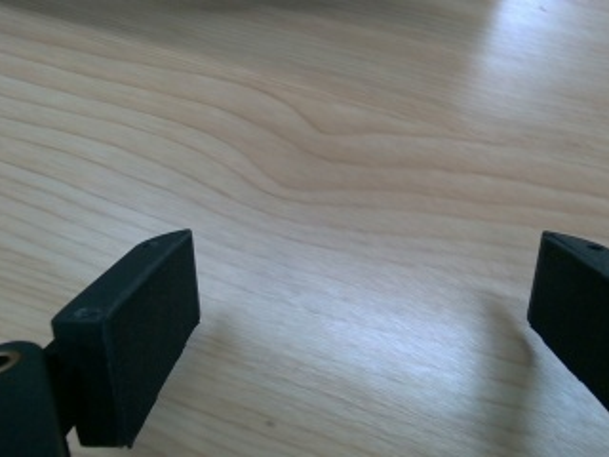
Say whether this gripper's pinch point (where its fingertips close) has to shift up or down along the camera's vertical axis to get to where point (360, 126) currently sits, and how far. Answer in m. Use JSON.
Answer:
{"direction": "up", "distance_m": 0.042}

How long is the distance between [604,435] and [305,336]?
0.239 ft

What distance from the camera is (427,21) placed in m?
0.17

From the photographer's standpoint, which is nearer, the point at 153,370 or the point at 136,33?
the point at 153,370

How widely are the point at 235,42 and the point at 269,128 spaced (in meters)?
0.05

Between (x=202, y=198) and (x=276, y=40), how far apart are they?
0.259 feet

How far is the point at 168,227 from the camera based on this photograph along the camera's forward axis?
4.97 inches

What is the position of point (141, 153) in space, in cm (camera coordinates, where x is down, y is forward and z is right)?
(-2.5, 14.1, -5.4)

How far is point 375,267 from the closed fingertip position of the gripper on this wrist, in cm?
0.8

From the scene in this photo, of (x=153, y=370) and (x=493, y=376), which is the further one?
(x=493, y=376)

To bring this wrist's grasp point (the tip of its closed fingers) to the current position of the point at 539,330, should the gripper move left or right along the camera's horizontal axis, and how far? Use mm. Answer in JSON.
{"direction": "right", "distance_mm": 43}

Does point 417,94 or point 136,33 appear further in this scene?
point 136,33

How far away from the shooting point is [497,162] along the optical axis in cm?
13.1

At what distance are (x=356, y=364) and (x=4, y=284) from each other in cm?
10.0

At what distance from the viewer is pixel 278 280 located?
0.378ft

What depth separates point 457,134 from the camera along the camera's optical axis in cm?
13.8

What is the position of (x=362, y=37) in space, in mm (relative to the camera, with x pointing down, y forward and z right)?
(-78, 166, 24)

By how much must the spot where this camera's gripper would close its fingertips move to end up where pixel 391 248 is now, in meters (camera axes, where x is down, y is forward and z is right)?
(-0.001, 0.006, 0.010)

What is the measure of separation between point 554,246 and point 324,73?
108mm

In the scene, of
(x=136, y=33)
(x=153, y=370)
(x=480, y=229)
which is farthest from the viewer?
(x=136, y=33)

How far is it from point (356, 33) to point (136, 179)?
0.341 ft

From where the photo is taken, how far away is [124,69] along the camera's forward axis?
0.538 ft

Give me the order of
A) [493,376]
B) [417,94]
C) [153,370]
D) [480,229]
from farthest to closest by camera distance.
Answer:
[417,94] > [480,229] > [493,376] > [153,370]

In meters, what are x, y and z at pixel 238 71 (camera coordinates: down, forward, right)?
(-0.060, 0.160, -0.025)

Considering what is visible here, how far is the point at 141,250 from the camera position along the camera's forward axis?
0.08 m

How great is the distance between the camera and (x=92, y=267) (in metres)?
0.12

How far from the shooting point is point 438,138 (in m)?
0.14
